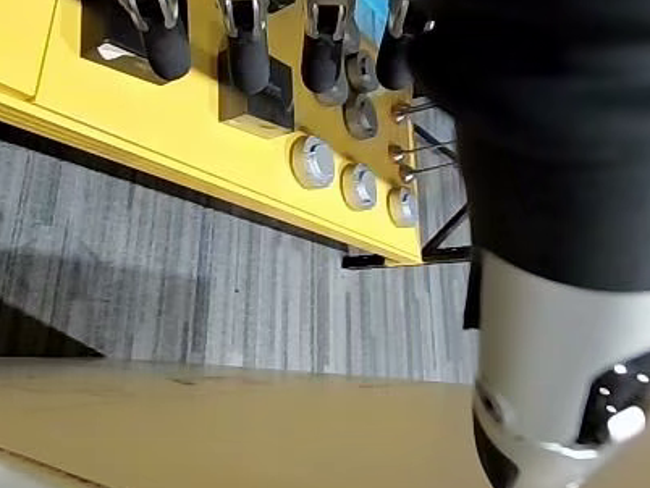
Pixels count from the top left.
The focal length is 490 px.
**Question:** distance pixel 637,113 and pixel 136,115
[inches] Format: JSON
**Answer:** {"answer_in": 20.4}

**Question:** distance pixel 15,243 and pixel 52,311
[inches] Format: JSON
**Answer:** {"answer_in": 3.9}

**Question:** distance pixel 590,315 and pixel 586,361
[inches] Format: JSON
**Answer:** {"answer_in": 0.3}

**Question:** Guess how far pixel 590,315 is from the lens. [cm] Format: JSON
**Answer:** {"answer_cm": 6.3}

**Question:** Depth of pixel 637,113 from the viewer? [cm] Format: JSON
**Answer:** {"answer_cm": 4.8}

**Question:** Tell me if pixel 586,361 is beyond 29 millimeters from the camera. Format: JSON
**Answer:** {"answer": true}

